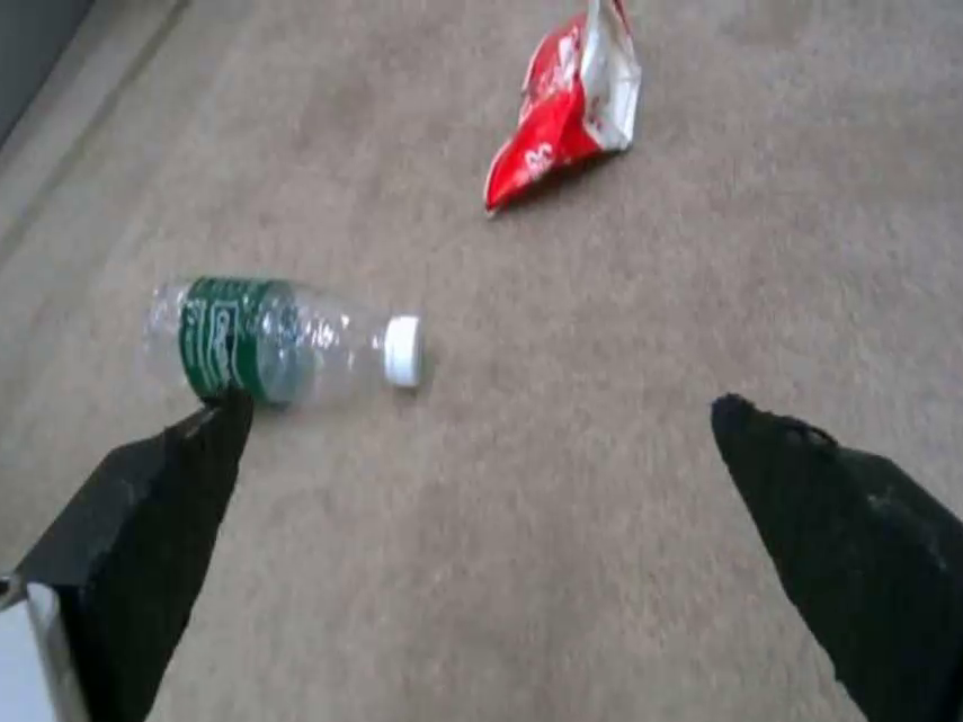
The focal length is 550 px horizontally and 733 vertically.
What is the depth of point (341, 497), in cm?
30.9
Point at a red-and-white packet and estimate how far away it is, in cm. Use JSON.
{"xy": [580, 86], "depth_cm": 34.6}
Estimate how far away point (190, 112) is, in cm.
62.3
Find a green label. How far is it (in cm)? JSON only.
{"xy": [220, 313], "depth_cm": 32.3}
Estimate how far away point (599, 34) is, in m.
0.361
